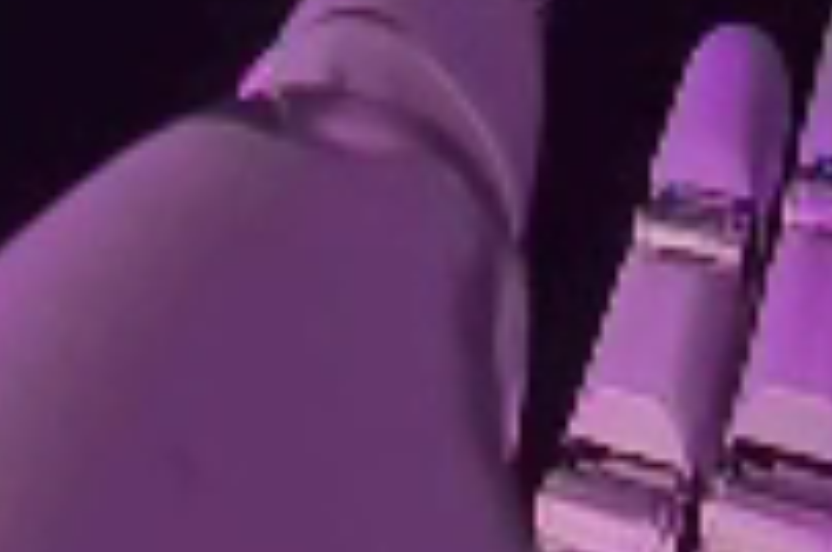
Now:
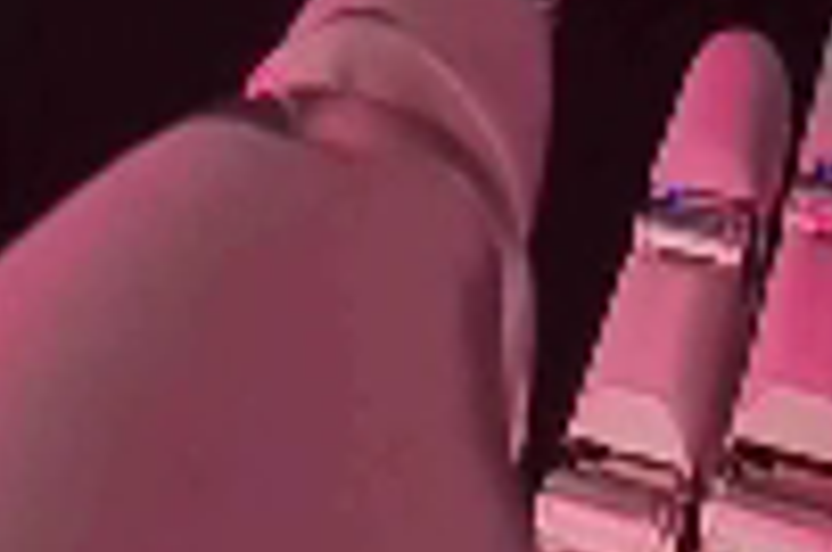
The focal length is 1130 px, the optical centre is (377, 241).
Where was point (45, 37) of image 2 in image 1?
[153, 76]
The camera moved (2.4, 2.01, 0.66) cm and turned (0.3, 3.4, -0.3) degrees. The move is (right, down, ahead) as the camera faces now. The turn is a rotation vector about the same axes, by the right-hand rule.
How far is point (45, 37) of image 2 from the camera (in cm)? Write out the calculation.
In image 1: (153, 76)
Lens distortion: too large to triangulate
Estimated depth ≈ 65.3 cm
